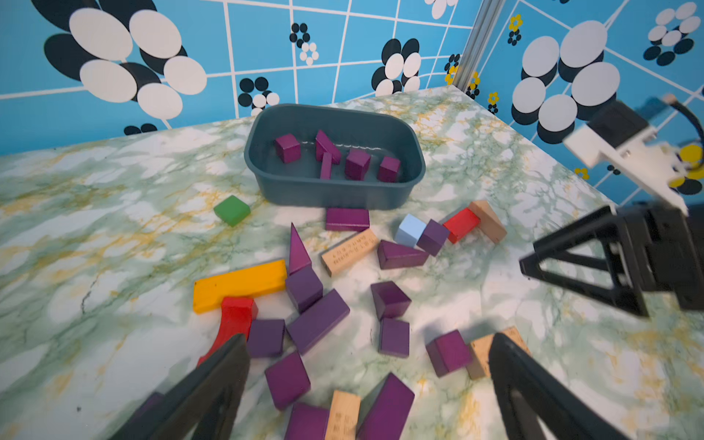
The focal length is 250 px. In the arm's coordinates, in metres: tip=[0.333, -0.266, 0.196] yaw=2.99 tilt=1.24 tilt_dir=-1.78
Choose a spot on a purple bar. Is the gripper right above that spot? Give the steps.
Purple bar: pixel (343, 219)
Where the gripper would land: (333, 408)
Gap right in the image ≈ -0.002 m
Gap up in the image ≈ 0.195 m
Image right, in the arm's axes = (cos(yaw), sin(yaw)) = (cos(2.99), sin(2.99)) = (-0.989, 0.151)
Image up, in the arm's axes = (-sin(yaw), cos(yaw)) = (-0.151, -0.989)
Move = gap right × image right + gap up × image up = -0.002 × (-0.989, 0.151) + 0.195 × (-0.151, -0.989) = (-0.027, -0.193) m
Goal = tip + move = (0.333, -0.266) + (-0.027, -0.193) = (0.306, -0.459) m
Length of the move = √((-0.027)² + (-0.193)²) = 0.195 m
Lined up (within 0.02 m)? 0.195 ≥ 0.02, so no
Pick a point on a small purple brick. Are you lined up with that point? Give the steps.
Small purple brick: pixel (287, 376)
Where the gripper would land: (333, 408)
Gap right in the image ≈ -0.041 m
Gap up in the image ≈ 0.018 m
Image right, in the arm's axes = (cos(yaw), sin(yaw)) = (cos(2.99), sin(2.99)) = (-0.989, 0.151)
Image up, in the arm's axes = (-sin(yaw), cos(yaw)) = (-0.151, -0.989)
Move = gap right × image right + gap up × image up = -0.041 × (-0.989, 0.151) + 0.018 × (-0.151, -0.989) = (0.038, -0.024) m
Goal = tip + move = (0.333, -0.266) + (0.038, -0.024) = (0.371, -0.290) m
Length of the move = √(0.038² + (-0.024)²) = 0.045 m
Lined up (within 0.02 m)? 0.045 ≥ 0.02, so no
